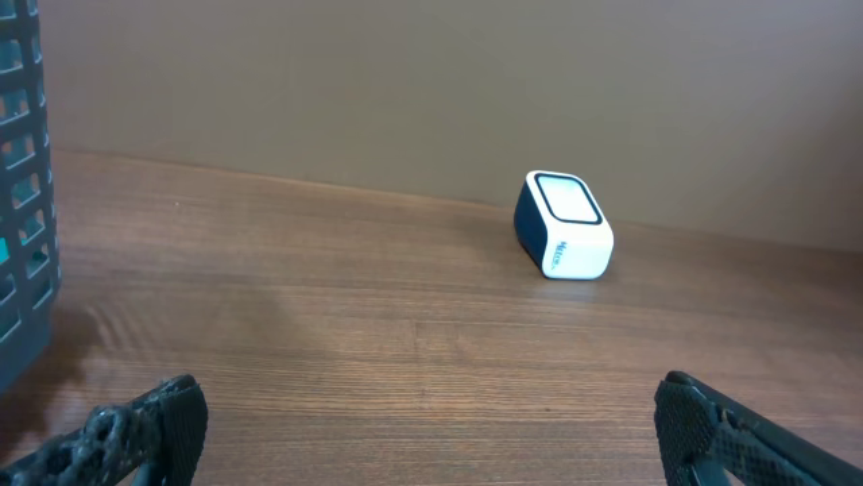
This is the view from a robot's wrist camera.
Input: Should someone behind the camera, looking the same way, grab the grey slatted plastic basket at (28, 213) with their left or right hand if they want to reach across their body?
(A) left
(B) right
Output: B
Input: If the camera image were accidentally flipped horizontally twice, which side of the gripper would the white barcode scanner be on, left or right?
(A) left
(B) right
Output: B
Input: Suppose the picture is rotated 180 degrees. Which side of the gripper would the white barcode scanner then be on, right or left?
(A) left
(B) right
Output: A
